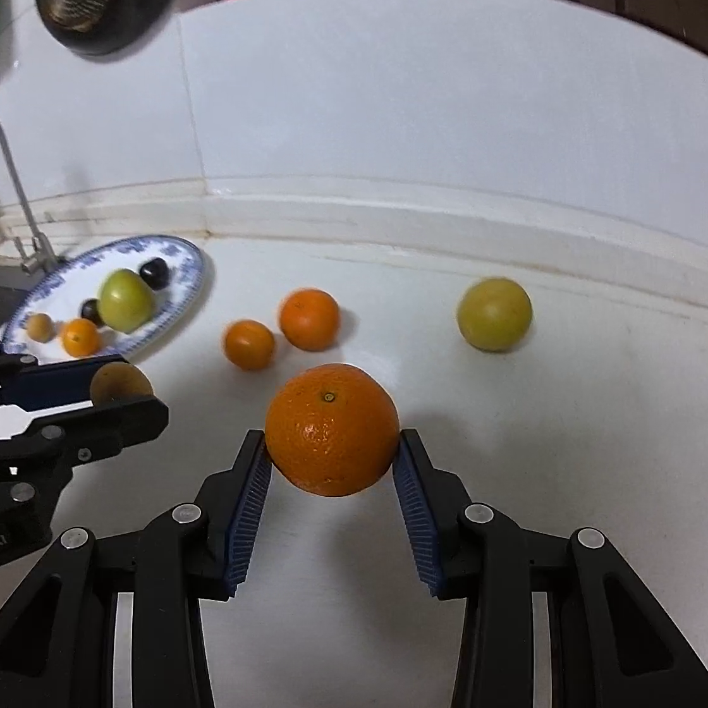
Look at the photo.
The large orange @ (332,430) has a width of 0.039 m.
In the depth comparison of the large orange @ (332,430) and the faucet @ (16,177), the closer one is the large orange.
